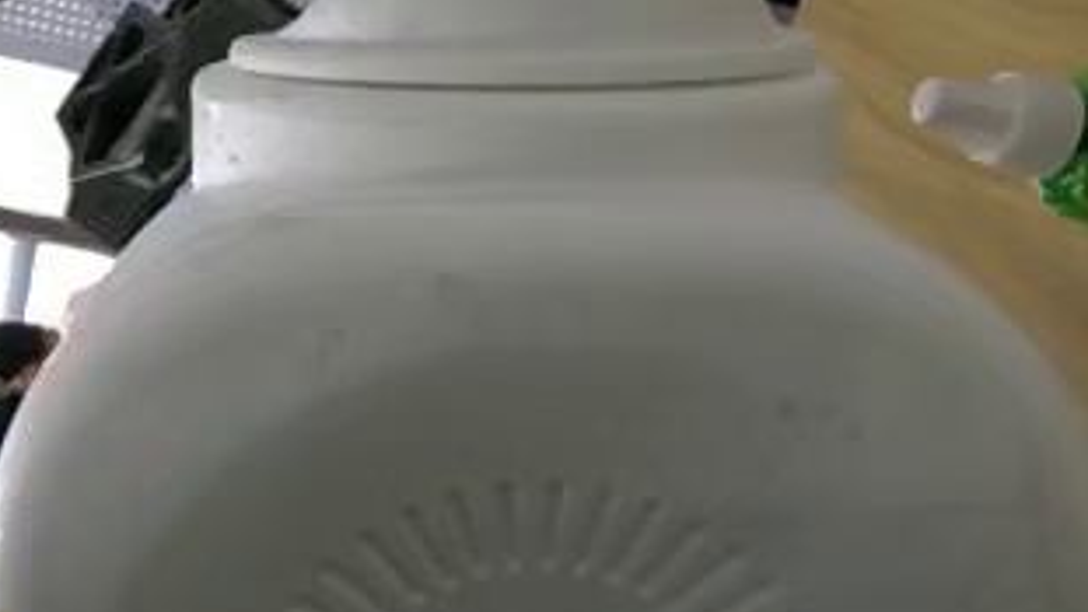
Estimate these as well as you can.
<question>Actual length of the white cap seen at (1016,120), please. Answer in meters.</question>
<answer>0.05</answer>
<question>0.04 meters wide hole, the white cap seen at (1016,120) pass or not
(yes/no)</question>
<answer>yes</answer>
